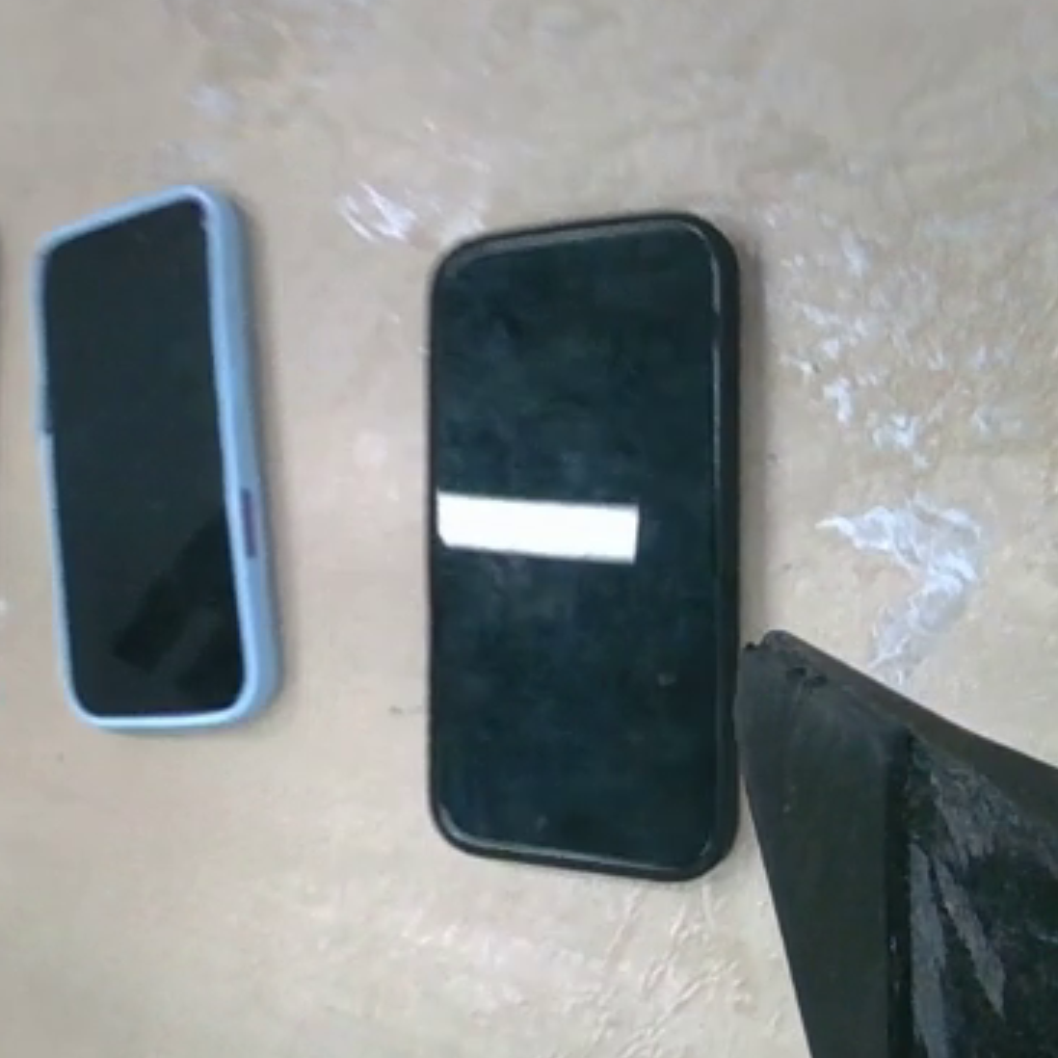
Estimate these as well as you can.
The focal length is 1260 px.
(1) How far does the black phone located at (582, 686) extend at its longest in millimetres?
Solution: roughly 150 millimetres
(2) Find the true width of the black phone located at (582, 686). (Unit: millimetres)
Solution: roughly 74 millimetres
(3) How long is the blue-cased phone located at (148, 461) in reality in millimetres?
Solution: roughly 153 millimetres
